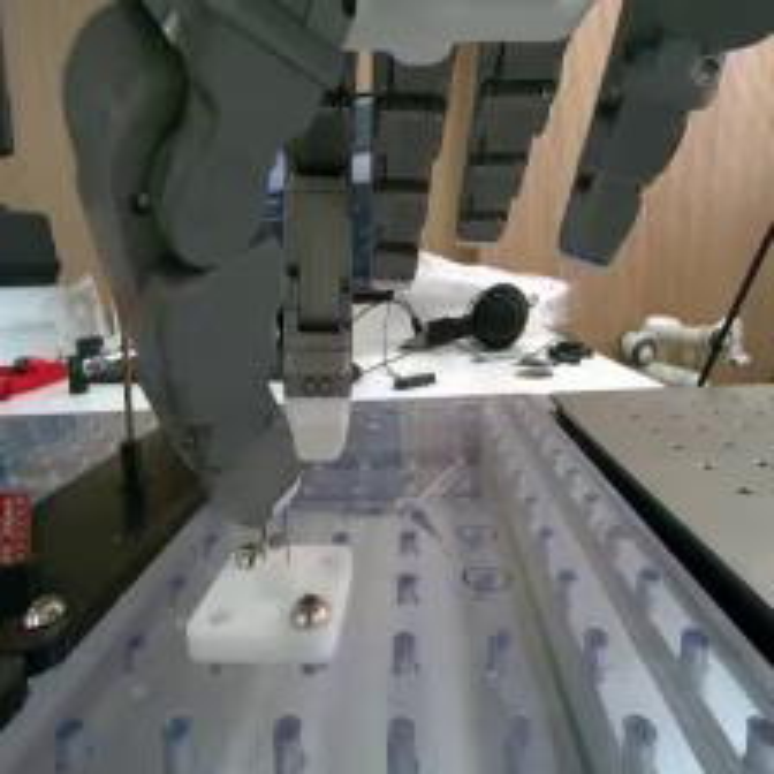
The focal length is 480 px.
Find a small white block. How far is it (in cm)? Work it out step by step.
Position in the image: (247, 613)
Opposite edges: (202, 604), (347, 604)
Apparent span = 347 - 202 = 145 px
Actual span ~ 4.0 cm
Distance = focal length * actual span / apparent span = 480 * 4.0 / 145 = 13.2 cm
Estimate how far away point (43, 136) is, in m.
2.581
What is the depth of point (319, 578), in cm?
14.0
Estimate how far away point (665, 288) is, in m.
2.561
